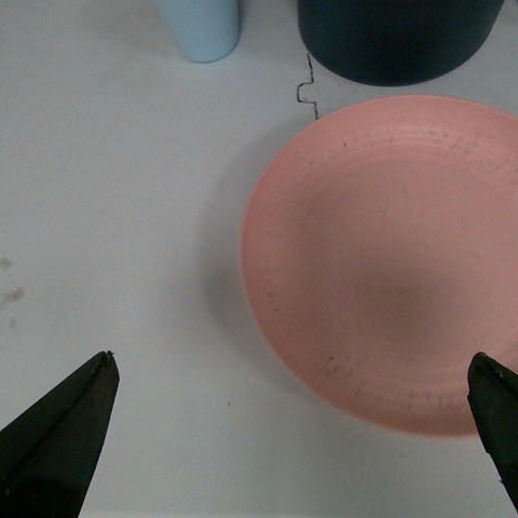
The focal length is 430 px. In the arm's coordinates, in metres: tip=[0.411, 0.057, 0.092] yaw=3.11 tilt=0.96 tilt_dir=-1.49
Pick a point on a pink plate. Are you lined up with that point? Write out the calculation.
Pink plate: pixel (414, 232)
Spot straight below the gripper: (294, 420)
Error right in the picture ≈ 0.086 m
Error up in the picture ≈ 0.122 m
Picture right, in the arm's axes = (cos(yaw), sin(yaw)) = (cos(3.11), sin(3.11)) = (-1.000, 0.032)
Picture up, in the arm's axes = (-sin(yaw), cos(yaw)) = (-0.032, -1.000)
Move = error right × picture right + error up × picture up = 0.086 × (-1.000, 0.032) + 0.122 × (-0.032, -1.000) = (-0.090, -0.119) m
Goal = tip + move = (0.411, 0.057) + (-0.090, -0.119) = (0.321, -0.062) m
Distance to move = √((-0.090)² + (-0.119)²) = 0.149 m
Lined up (within 0.02 m)? 0.149 ≥ 0.02, so no
